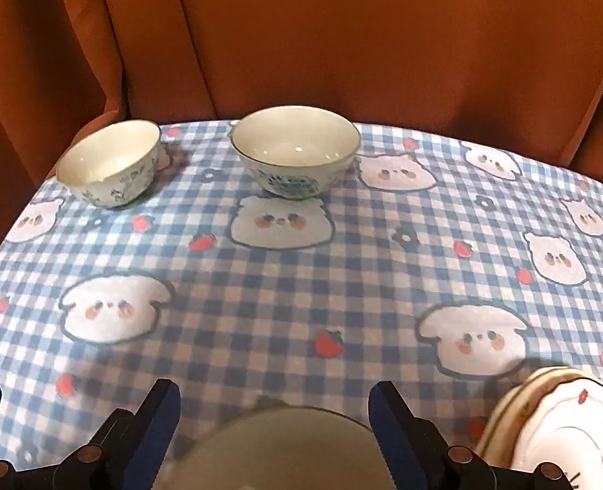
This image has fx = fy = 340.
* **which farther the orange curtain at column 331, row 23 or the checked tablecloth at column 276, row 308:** the orange curtain
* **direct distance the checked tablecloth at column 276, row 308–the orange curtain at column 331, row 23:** 35cm
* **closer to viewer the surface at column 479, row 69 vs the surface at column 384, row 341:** the surface at column 384, row 341
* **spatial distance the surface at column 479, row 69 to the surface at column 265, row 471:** 50cm
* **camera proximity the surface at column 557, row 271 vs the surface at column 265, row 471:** the surface at column 265, row 471
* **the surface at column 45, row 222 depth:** 34cm
